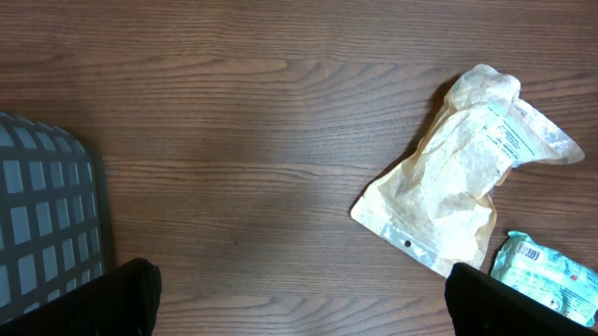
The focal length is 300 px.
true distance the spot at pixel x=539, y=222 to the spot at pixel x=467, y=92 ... 7.7 inches.
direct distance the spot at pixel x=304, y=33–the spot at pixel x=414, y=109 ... 6.3 inches.
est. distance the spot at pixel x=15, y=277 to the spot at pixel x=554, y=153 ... 19.0 inches.
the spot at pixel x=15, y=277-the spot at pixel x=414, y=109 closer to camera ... The spot at pixel x=15, y=277.
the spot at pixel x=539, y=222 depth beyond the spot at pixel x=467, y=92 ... 2.0 inches.
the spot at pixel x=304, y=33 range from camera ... 14.2 inches.
